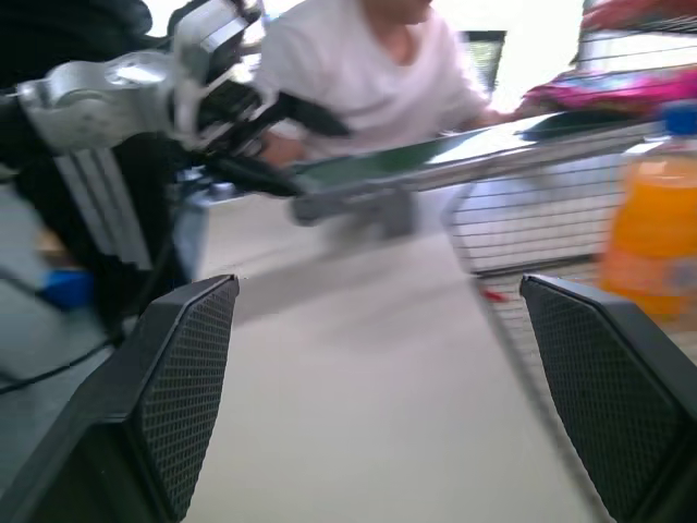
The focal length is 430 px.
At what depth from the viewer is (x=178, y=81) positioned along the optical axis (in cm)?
31.1

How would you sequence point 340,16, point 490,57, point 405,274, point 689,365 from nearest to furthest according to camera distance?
point 689,365 < point 405,274 < point 340,16 < point 490,57

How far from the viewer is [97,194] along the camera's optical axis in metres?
0.816

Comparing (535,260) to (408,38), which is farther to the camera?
(408,38)

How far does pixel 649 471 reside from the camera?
0.060 metres

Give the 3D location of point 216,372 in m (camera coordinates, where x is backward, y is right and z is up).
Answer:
(-0.085, -0.025, -0.022)

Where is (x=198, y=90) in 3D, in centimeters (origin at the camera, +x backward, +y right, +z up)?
(-31.4, -10.6, 12.5)

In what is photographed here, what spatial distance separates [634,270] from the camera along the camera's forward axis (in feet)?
1.064

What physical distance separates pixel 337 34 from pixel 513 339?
66.4 cm

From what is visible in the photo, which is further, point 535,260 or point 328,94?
point 328,94

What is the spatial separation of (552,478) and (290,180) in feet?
0.981

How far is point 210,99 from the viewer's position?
321 mm

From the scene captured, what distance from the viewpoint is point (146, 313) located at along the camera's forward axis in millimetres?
72

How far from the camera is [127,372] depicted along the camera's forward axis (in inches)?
2.37

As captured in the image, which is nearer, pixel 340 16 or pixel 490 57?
pixel 340 16

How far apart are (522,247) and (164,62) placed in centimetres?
35.8

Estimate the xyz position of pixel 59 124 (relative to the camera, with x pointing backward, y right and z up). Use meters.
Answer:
(-0.327, -0.219, 0.105)

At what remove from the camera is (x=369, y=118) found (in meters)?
0.833

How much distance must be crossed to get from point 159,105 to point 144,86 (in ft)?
0.057

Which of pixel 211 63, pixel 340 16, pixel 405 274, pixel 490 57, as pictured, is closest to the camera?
pixel 211 63

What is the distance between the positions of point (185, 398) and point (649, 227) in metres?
0.339

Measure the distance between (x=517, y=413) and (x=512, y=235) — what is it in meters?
0.219

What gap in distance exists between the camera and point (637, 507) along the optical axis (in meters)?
0.063
